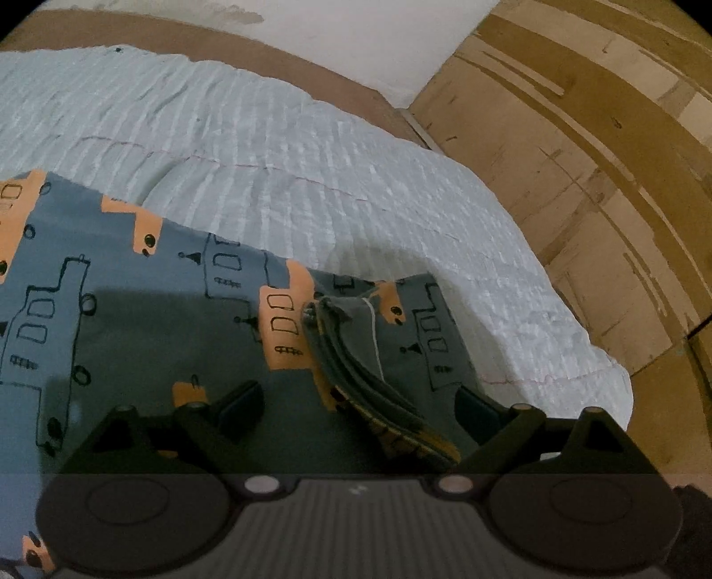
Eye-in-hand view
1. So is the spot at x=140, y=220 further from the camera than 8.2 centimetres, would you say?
yes
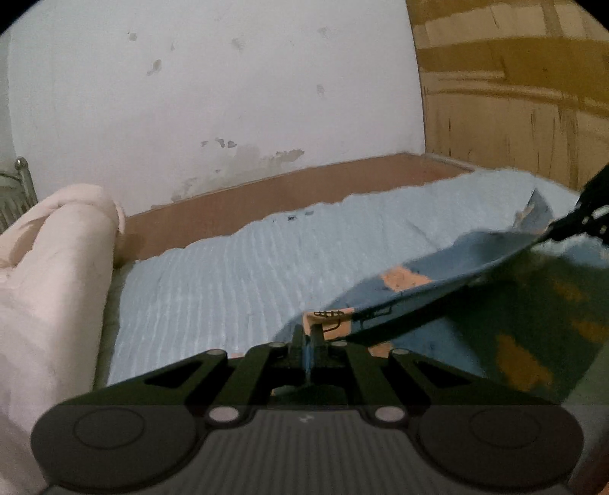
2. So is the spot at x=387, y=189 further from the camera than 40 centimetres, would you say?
yes
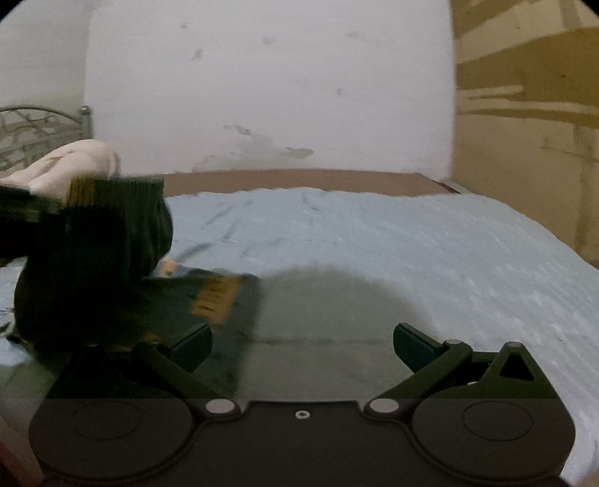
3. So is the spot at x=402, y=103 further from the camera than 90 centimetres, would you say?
yes
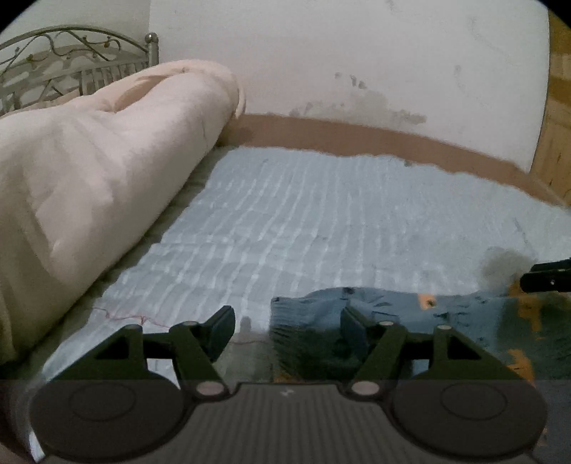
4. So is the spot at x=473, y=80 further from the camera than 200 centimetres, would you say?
no
